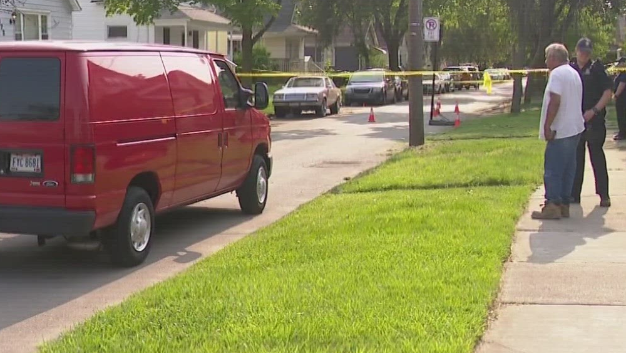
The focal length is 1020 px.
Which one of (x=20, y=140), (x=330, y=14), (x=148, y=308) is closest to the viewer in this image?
(x=148, y=308)

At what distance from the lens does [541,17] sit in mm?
31428

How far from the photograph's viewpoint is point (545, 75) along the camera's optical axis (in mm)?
36401

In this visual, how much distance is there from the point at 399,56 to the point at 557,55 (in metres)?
66.2

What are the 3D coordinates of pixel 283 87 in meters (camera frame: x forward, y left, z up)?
(35.00, 1.03, 3.06)

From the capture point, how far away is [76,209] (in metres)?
8.10

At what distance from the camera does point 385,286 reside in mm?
6851

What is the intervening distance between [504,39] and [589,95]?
62.3 meters

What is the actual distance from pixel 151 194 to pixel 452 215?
2.90 meters

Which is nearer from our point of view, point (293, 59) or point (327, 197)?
point (327, 197)

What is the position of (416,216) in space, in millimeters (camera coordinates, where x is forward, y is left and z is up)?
(9812, -992, -379)

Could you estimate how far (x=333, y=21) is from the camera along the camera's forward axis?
6003 cm

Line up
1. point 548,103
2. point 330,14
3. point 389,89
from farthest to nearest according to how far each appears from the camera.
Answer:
point 330,14, point 389,89, point 548,103

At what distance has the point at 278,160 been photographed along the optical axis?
60.4 ft

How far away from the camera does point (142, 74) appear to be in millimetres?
9066

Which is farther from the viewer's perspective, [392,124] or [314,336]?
[392,124]

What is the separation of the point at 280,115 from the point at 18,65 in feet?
84.1

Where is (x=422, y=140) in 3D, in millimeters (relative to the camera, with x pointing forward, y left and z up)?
(19901, -2132, 706)

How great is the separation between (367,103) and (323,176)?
85.6 ft

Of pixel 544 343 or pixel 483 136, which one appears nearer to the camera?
pixel 544 343

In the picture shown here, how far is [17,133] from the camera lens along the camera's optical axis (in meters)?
8.18

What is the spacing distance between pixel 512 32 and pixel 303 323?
1391 inches

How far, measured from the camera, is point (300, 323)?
5.99m
